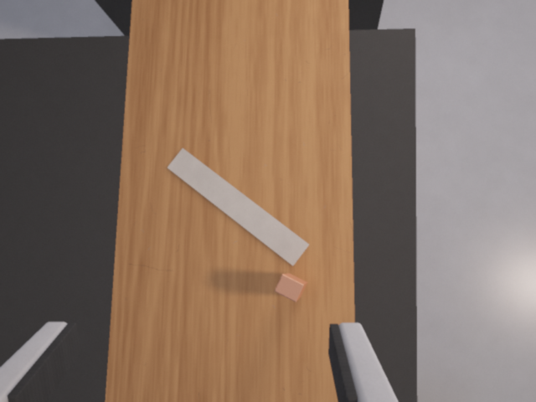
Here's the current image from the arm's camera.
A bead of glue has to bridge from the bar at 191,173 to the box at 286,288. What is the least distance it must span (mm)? 9
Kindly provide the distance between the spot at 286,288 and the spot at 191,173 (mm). 200
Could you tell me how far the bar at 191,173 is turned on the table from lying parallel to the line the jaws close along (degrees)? 38
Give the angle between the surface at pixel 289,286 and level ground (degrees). 0
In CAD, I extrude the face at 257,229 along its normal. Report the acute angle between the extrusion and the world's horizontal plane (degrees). 90
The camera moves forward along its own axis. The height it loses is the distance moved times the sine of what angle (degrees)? 78
